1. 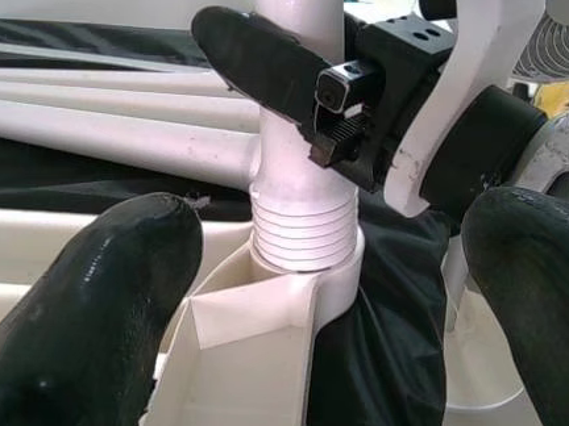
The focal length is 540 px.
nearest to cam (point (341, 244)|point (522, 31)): Point (522, 31).
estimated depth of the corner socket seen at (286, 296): 22.6 cm.
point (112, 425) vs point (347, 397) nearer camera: Point (112, 425).
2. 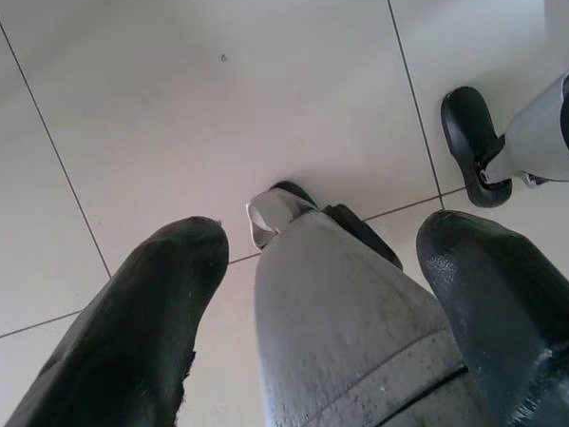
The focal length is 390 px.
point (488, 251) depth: 7.4 cm.
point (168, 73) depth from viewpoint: 60.2 cm.
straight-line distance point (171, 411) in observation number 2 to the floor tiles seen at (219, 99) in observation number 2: 57.9 cm.
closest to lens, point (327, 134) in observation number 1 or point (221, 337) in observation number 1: Point (327, 134) in observation number 1.
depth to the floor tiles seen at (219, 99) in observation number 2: 60.4 cm.
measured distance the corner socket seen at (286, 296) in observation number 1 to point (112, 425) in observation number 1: 16.2 cm.
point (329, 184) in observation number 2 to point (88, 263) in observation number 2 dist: 43.1 cm.
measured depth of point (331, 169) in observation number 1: 20.1 cm.
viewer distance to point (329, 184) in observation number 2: 61.9 cm.
